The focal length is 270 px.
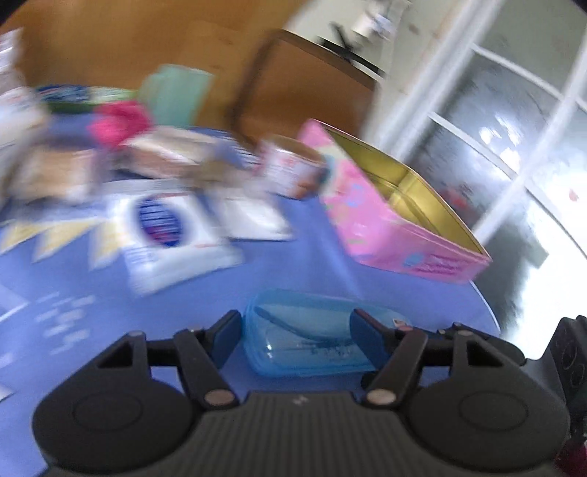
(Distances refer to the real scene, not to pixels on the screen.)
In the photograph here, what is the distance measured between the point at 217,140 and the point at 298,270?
0.489ft

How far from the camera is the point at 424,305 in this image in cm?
30.4

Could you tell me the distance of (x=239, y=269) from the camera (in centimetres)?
20.6

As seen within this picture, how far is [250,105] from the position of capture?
0.476m

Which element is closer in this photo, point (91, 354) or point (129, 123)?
point (91, 354)

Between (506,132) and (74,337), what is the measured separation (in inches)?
32.54

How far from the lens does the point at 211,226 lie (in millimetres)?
209

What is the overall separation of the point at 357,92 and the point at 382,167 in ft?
0.652

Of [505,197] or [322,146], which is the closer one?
[322,146]

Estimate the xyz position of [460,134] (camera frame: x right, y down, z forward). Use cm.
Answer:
(43.7, -32.1, 59.8)

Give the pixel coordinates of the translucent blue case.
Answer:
(308, 338)

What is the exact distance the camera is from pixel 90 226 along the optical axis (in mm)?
159

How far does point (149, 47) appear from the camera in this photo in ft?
1.042

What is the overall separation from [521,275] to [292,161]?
22.05 inches

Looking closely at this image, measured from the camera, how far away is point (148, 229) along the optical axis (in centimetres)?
17.1

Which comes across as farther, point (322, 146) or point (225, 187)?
point (322, 146)

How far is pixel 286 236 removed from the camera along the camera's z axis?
26.1 centimetres

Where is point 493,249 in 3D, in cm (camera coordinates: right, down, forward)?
(45.6, -0.8, 52.5)

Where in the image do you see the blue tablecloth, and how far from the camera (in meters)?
[301, 264], 0.244 meters
